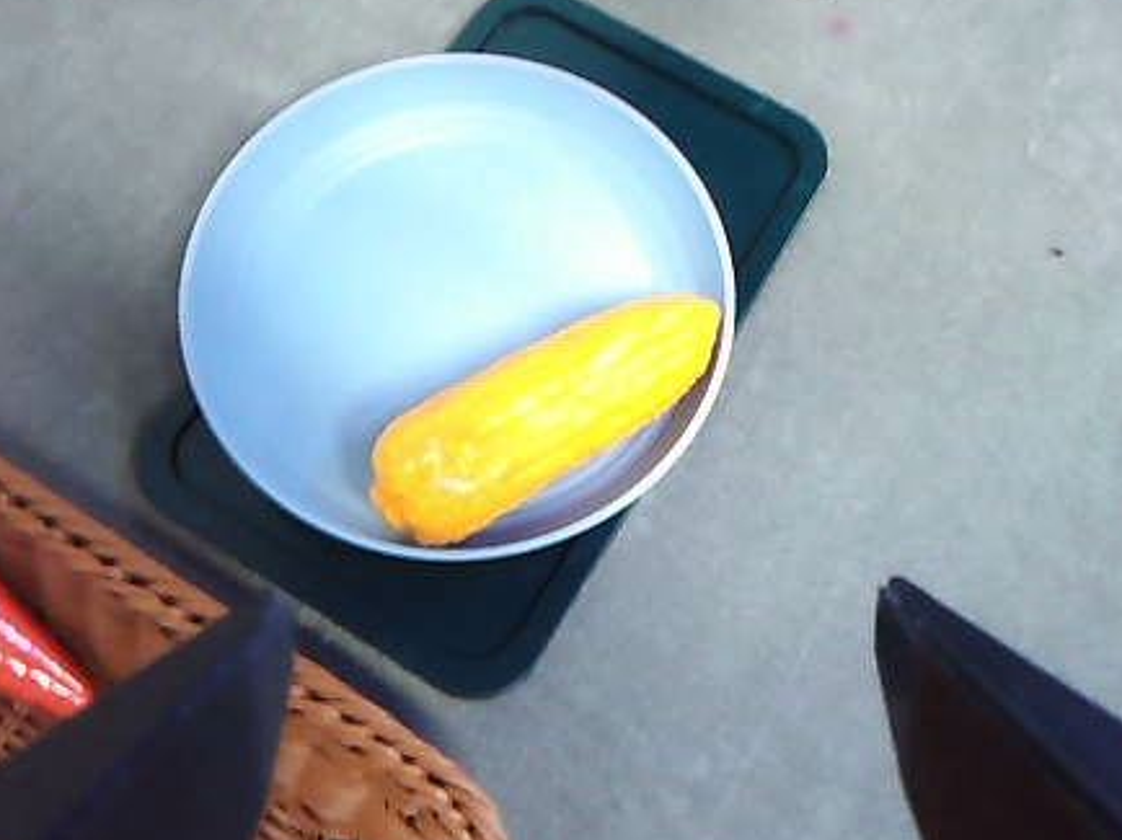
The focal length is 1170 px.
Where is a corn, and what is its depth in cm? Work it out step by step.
Pixel: (549, 420)
Endpoints: (376, 508), (720, 314)
Span in pixels = sqrt((720 - 376)^2 + (508 - 314)^2) = 395 px
Physical span ≈ 14.2 cm
Distance = focal length * physical span / span in pixels = 1170 * 14.2 / 395 = 42.1 cm
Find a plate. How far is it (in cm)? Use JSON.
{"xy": [417, 231], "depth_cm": 47.4}
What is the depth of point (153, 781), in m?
0.091
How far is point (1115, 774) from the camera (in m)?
0.082
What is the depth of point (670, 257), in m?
0.466
